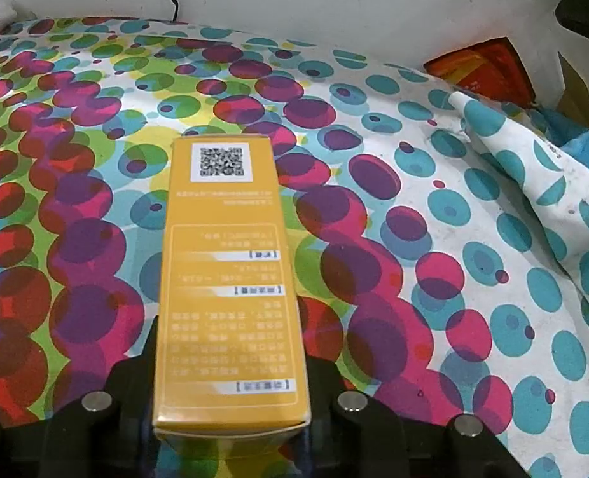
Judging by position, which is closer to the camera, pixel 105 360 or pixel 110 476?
pixel 110 476

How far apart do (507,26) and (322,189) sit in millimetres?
210

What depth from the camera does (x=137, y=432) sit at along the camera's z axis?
0.217 ft

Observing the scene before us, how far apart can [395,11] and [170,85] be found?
0.173 meters

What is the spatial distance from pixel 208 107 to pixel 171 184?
12.4 centimetres

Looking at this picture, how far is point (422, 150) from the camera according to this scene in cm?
21.0

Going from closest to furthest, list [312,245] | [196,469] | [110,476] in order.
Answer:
1. [110,476]
2. [196,469]
3. [312,245]

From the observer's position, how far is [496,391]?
0.422ft

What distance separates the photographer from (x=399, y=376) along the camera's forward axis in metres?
0.129

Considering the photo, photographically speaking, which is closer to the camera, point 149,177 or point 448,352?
point 448,352

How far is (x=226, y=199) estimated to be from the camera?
9.9 centimetres

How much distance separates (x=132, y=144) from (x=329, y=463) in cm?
17.1

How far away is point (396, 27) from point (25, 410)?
31.5cm

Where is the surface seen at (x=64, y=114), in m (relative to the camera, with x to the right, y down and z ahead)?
(-0.132, -0.074, 0.192)

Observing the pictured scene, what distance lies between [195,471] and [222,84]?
20.8cm

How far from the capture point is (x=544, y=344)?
5.65 inches

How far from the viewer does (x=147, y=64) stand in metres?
0.233

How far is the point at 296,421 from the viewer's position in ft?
0.229

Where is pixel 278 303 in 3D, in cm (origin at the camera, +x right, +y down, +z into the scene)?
(-0.3, 1.4, 8.4)

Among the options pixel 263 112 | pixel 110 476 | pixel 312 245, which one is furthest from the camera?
pixel 263 112

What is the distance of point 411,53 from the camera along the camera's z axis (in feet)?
0.886

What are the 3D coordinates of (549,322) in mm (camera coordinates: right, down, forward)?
(120, 39, 151)

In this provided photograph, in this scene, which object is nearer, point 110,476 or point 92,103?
point 110,476
